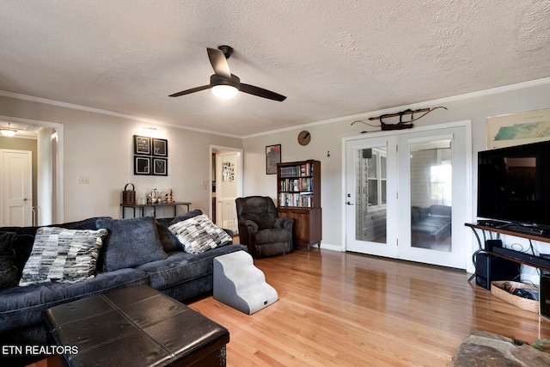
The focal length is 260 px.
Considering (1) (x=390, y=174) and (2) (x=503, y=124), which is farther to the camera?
(1) (x=390, y=174)

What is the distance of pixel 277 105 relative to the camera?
159 inches

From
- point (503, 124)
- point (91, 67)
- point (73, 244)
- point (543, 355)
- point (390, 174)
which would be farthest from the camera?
point (390, 174)

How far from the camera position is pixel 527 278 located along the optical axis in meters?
3.06

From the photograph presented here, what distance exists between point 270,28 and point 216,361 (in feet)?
7.36

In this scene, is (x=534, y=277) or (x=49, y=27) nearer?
(x=49, y=27)

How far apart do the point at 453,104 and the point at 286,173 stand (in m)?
2.97

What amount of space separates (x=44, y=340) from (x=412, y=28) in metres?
3.56

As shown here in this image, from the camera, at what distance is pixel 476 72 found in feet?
9.36

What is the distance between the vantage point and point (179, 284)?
8.41 feet

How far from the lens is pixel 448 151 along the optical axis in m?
3.75

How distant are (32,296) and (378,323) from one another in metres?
2.64

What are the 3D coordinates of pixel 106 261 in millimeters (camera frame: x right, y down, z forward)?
(-1519, 707, 2383)

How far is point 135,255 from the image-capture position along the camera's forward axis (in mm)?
2549

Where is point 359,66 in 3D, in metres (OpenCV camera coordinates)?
(0.87, -1.21, 2.72)

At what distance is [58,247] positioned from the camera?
2.18 m

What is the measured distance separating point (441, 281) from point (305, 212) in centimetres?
227

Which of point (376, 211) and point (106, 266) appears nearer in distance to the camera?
point (106, 266)

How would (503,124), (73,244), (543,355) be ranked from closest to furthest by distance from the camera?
(543,355), (73,244), (503,124)

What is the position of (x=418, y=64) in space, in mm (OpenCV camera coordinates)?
(1460, -1203, 2674)

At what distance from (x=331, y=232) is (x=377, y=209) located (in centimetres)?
98

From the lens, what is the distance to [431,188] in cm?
387

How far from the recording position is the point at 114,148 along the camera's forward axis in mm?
4414
